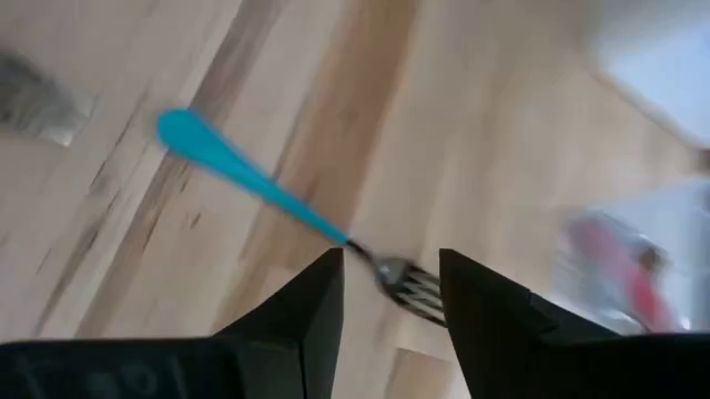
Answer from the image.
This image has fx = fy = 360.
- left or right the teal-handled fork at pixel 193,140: Left
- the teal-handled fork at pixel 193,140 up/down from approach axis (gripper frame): Up: 0.026 m
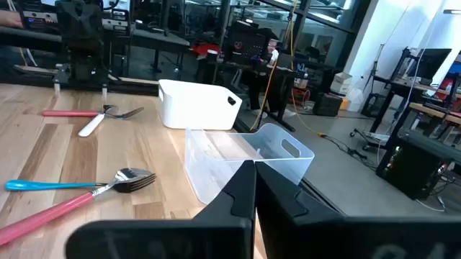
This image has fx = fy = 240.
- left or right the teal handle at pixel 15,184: Left
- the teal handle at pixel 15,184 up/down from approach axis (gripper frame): Down: 0.108 m
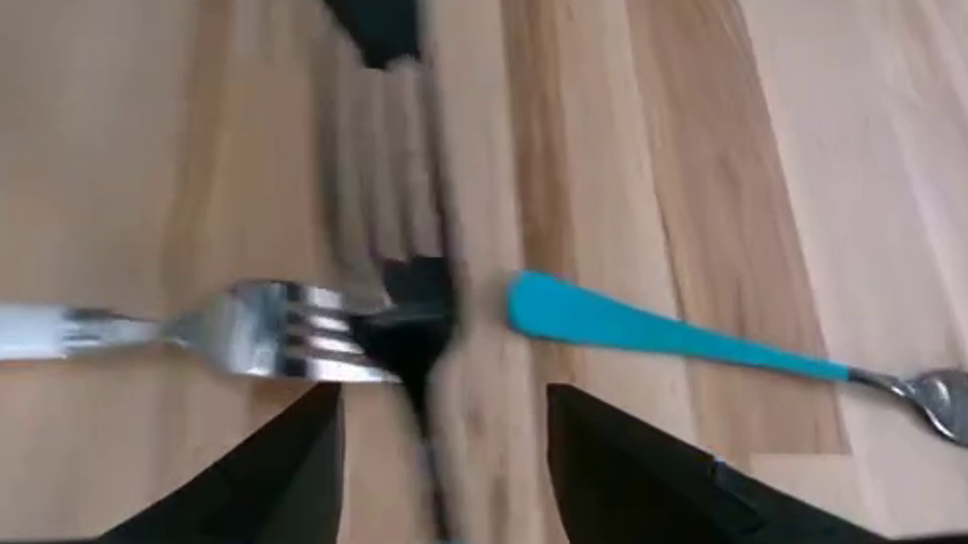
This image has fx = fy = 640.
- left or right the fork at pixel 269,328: Left
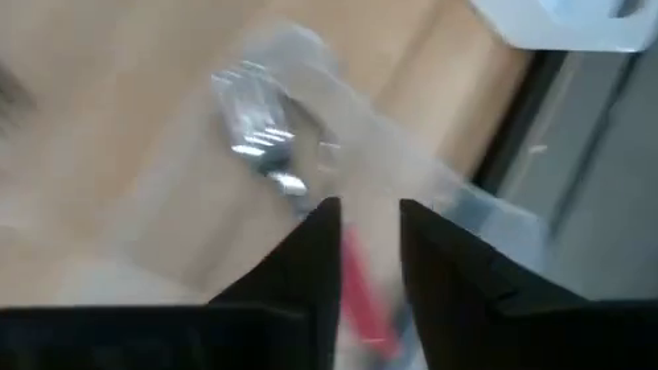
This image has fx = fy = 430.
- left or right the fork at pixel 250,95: Left
